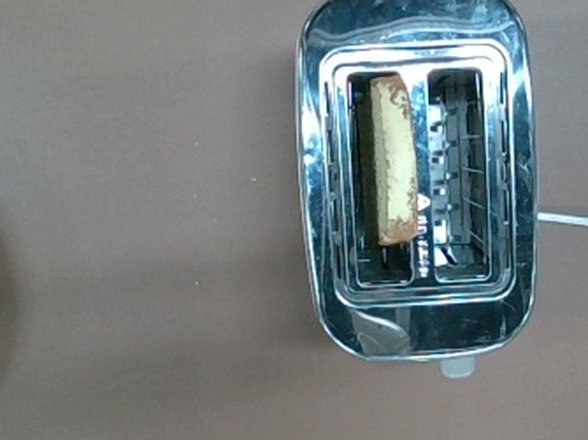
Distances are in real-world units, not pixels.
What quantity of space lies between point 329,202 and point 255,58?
0.226 m

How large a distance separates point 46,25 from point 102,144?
11.4 cm

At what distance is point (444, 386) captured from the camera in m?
0.632

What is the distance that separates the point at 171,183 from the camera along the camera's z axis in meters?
0.641

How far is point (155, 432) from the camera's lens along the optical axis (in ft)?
2.197

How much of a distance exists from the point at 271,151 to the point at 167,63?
0.120m

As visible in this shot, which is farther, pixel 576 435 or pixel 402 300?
pixel 576 435

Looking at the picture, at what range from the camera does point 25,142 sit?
25.74 inches

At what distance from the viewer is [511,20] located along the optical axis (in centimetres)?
41.9

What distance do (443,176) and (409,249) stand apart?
0.082 m

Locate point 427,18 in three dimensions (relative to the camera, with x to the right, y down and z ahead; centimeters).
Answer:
(8.4, -12.7, 42.2)

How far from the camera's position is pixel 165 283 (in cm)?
65.2

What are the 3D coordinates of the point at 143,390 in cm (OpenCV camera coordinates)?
(-14.0, 16.1, 66.6)

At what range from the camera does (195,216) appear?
64.2cm

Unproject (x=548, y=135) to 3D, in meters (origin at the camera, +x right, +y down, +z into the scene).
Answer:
(0.232, -0.077, 0.595)

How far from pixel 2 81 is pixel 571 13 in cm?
51.3

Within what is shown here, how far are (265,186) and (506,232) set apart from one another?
0.839ft

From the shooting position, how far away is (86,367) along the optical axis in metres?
0.671

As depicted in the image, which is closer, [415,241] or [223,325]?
[415,241]

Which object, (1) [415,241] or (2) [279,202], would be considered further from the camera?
(2) [279,202]

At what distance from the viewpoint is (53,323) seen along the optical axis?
2.197ft
